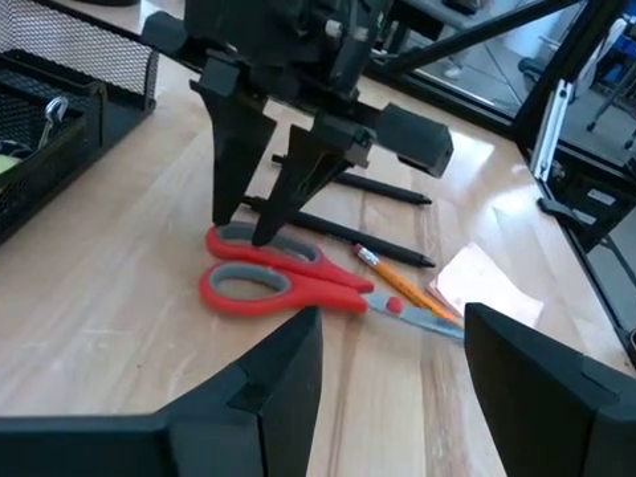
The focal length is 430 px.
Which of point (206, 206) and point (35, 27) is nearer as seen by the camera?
point (206, 206)

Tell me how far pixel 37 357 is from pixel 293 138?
0.15 metres

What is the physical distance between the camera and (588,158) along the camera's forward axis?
63.5 centimetres

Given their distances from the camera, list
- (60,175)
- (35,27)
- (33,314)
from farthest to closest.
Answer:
(35,27)
(60,175)
(33,314)

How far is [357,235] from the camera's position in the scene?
29.7cm

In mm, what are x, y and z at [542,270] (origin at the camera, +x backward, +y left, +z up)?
(-360, -197, -28)

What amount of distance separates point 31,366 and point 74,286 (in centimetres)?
4.2

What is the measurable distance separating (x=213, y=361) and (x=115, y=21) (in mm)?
403

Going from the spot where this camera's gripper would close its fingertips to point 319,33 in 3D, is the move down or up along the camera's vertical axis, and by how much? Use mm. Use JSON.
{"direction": "up", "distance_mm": 113}

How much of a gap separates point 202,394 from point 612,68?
18.627 feet

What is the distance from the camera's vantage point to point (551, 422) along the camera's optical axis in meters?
0.06

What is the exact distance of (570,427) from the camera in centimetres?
6.0

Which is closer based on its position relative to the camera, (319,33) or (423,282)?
(319,33)

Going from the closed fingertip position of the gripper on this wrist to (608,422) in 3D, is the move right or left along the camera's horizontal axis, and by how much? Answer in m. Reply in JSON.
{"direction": "right", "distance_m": 0.019}

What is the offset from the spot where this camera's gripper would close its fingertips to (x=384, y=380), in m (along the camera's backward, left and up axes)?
(-0.111, -0.016, -0.054)

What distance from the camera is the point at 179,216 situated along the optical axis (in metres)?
0.26

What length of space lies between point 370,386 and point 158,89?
0.30m

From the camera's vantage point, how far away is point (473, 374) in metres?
0.10

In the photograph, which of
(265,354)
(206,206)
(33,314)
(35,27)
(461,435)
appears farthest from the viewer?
(35,27)

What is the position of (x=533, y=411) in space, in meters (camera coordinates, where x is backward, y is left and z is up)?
(-0.070, -0.037, -0.029)

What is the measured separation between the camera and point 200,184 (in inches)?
11.47

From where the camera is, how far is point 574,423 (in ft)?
0.19

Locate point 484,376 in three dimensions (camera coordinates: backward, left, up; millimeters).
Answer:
(-90, -36, -30)

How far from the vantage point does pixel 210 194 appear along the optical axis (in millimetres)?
287

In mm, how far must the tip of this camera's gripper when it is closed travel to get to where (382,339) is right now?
138

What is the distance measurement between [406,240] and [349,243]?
53 mm
